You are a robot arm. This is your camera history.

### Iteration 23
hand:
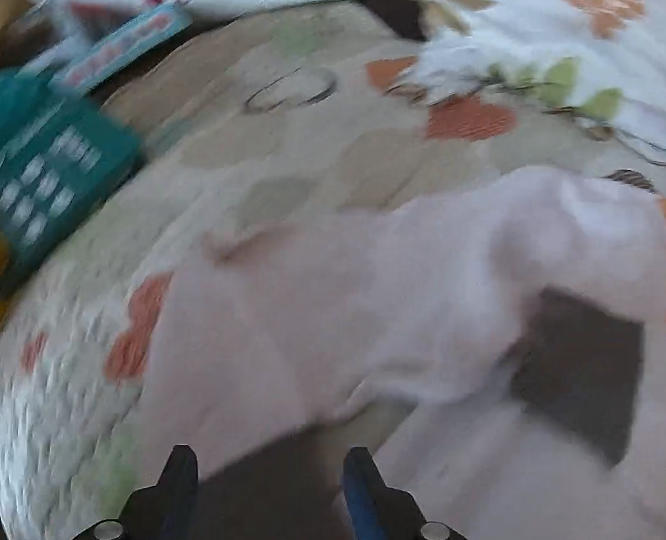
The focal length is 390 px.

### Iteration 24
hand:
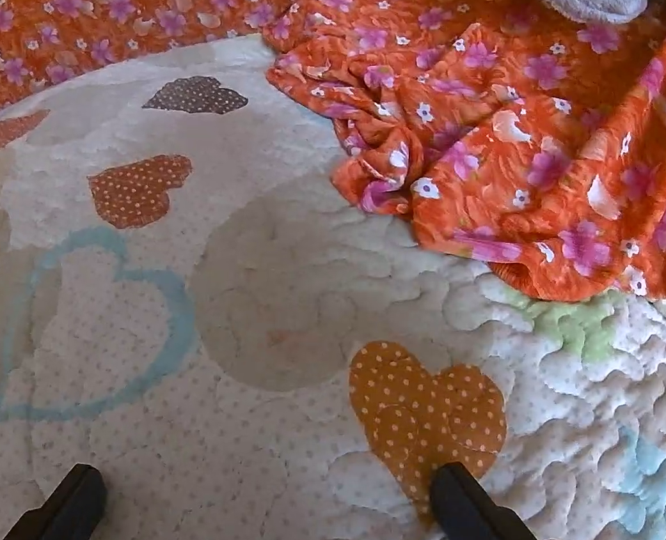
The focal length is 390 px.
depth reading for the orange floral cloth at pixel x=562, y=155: 17.9 centimeters
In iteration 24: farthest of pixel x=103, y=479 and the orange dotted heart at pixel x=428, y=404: The orange dotted heart at pixel x=428, y=404
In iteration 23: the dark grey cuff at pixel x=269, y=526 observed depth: 14.7 centimeters
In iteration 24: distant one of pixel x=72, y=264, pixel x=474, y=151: Pixel x=474, y=151
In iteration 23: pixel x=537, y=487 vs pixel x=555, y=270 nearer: Pixel x=537, y=487
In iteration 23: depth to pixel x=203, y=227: 30.1 centimeters
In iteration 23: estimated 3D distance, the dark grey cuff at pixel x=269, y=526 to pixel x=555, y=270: 21.7 centimeters
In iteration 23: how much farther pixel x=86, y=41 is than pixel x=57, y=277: 29.5 centimeters
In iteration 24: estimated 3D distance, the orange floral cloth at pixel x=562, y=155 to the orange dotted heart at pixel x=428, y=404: 15.4 centimeters
